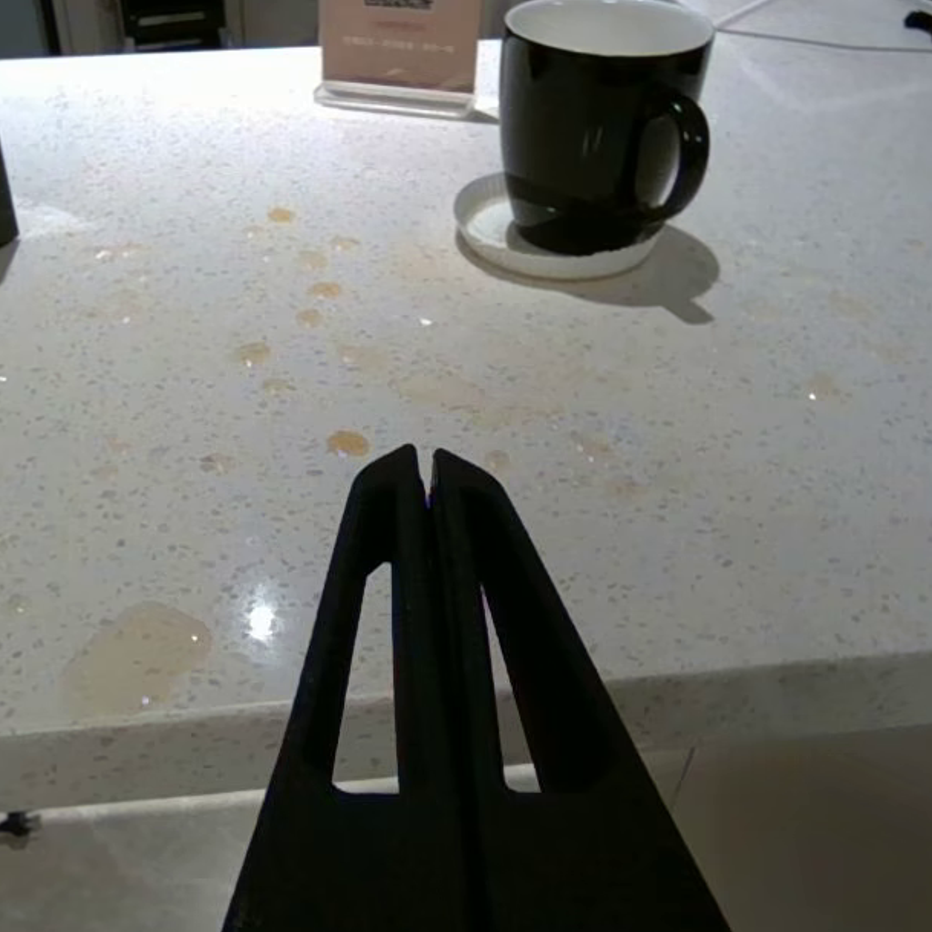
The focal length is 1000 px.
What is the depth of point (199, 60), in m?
0.713
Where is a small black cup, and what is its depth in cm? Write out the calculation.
Pixel: (606, 54)
Opposite edges: (501, 121), (706, 129)
Size in the image = sqrt((706 - 501)^2 + (129 - 121)^2) = 205 px
Physical size: about 9.3 cm
Depth = focal length * physical size / size in the image = 1000 * 9.3 / 205 = 45.4 cm
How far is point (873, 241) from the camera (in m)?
0.500
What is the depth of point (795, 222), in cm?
51.5
